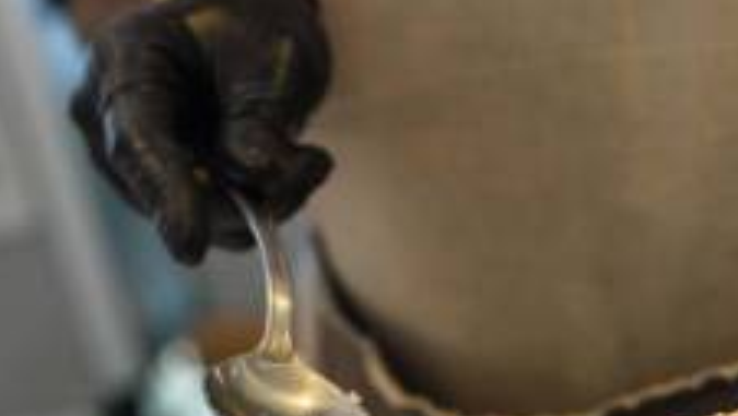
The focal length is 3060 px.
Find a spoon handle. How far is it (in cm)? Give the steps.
Pixel: (273, 283)
Endpoints: (244, 198), (287, 358)
Size in pixels = √((287 - 244)² + (358 - 198)²) = 166 px
Real size ≈ 6.0 cm
Distance = focal length · real size / size in pixels = 3060 · 6.0 / 166 = 110.6 cm
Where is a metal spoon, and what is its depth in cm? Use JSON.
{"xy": [290, 391], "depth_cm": 110.0}
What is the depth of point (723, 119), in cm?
127.8
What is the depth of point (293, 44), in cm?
127.2
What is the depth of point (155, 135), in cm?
119.0
